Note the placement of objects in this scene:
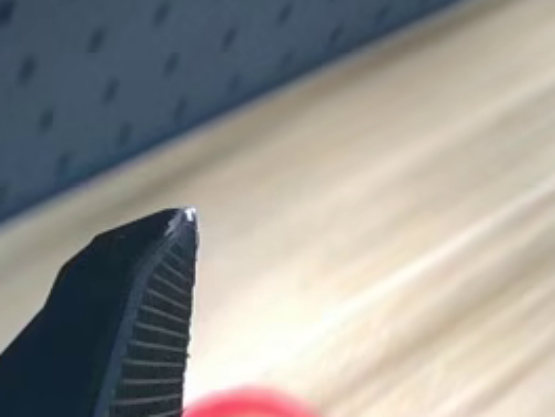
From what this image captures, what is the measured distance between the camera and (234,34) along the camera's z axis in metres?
0.315

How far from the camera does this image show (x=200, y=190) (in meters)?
0.318

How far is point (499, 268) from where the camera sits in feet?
0.955

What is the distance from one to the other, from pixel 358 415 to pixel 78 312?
0.200 meters

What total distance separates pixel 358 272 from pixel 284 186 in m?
0.046

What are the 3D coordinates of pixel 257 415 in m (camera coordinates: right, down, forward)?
(-0.006, 0.065, 0.268)

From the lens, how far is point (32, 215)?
0.317 metres

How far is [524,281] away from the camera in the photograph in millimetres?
288

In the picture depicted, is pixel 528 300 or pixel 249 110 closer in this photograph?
pixel 528 300

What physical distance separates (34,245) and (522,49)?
214mm

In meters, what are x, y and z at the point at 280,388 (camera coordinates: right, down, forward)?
(0.001, 0.057, 0.272)

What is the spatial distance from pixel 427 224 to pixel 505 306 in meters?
0.041

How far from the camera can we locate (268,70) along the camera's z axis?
34.0 cm

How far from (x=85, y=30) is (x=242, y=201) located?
0.278ft

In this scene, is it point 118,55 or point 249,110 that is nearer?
point 118,55

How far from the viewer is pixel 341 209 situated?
0.309m

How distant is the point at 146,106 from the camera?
12.44 inches

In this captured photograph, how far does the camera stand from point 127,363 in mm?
73

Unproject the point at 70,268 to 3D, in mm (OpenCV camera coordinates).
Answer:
(-21, 6, 86)

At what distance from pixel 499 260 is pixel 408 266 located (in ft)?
0.105
